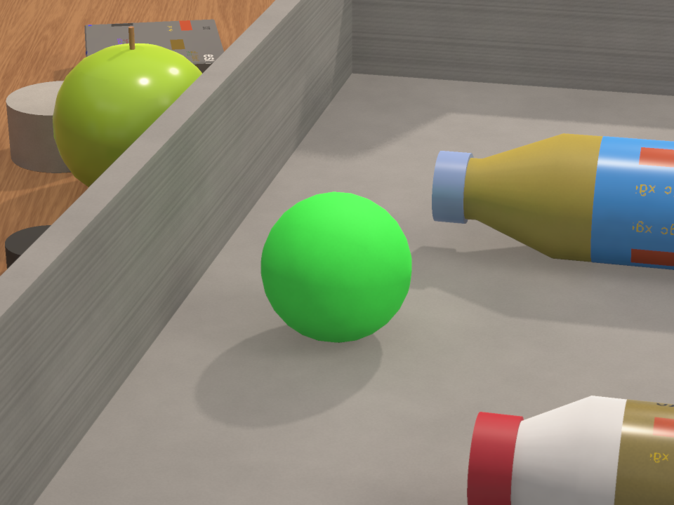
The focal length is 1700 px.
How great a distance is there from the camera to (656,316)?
66.4 centimetres

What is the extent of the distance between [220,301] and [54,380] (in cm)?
13.8

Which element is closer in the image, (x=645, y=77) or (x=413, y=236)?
(x=413, y=236)

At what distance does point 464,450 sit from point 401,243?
9.2 centimetres

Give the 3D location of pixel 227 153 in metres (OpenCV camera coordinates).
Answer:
(-0.047, -0.042, 0.719)

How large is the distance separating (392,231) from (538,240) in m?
0.094

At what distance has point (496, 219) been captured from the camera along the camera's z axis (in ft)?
2.304

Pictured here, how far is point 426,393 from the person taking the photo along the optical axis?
608 millimetres

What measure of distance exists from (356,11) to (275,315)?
310mm

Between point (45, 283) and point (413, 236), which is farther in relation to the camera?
point (413, 236)

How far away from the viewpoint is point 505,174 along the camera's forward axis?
0.697m

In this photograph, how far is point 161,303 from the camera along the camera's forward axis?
65.0 centimetres

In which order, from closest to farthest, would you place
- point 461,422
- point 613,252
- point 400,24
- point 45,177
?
point 461,422 → point 613,252 → point 45,177 → point 400,24

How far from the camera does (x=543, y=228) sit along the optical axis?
2.262 ft

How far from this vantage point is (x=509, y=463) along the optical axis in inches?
19.78

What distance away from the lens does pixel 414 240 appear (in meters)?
0.732

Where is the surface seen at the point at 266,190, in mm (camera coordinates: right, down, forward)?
(-33, -29, 786)
